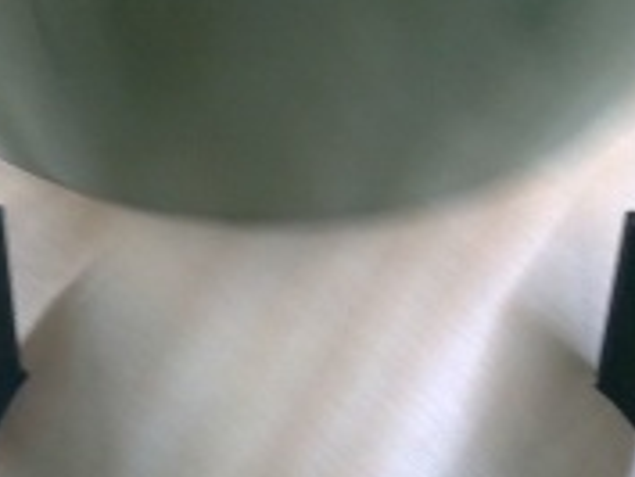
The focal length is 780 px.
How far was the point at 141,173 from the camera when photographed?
102mm

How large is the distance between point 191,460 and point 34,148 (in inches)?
1.85

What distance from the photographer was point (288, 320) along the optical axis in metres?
0.105

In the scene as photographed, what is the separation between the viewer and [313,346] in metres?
0.104

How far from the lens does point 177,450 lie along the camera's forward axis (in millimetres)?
97

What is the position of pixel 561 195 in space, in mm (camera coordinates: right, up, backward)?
(36, 6, -118)

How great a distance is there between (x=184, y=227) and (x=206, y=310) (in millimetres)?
13

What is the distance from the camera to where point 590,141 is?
0.123 meters

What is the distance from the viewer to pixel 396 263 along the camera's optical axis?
0.111 meters

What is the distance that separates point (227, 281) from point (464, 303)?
33 mm

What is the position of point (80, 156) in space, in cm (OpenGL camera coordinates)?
(-3.2, 1.1, -10.1)

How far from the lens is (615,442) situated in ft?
0.337

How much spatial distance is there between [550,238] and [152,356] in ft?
0.193

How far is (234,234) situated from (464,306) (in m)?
0.033

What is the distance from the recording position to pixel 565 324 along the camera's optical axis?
0.109m

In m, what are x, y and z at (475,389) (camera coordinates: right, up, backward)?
(0.020, -0.020, -0.104)

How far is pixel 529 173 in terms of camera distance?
0.393ft

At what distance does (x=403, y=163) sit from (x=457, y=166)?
1.0 centimetres
